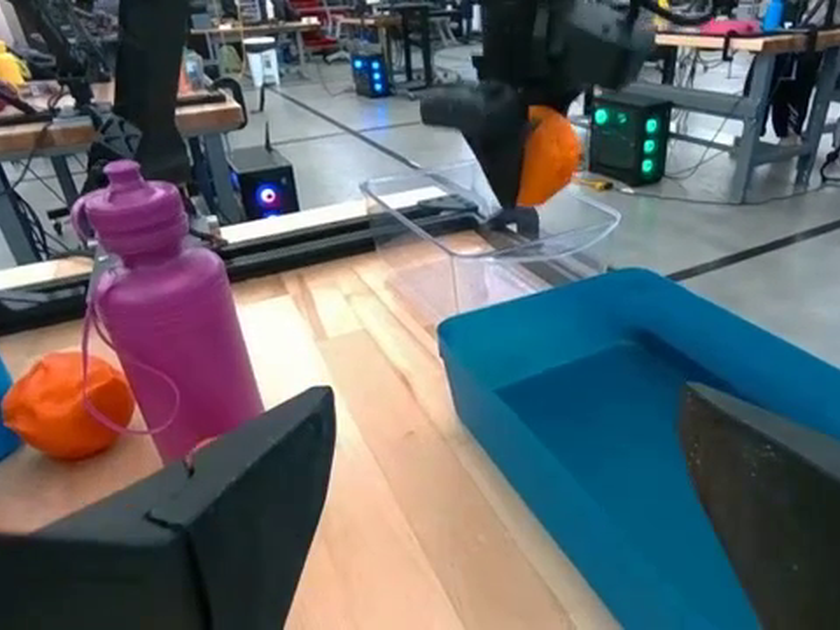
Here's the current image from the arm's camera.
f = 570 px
how much to move the arm left or right and up or down so it lines up with the orange at pixel (48, 417)
Use cm. Round it.
=> left 27; down 13
Need the left-right offset of the blue bin at pixel (573, 359) wrt the fingertips. Use cm. Round it.
=> right 8
How far should you strafe to line up with the bottle at pixel (160, 296) in cm? Round it.
=> left 17
how far do the fingers have to go forward to get to the blue bin at pixel (573, 359)
Use cm. Round it. Leave out the unit.
=> 32
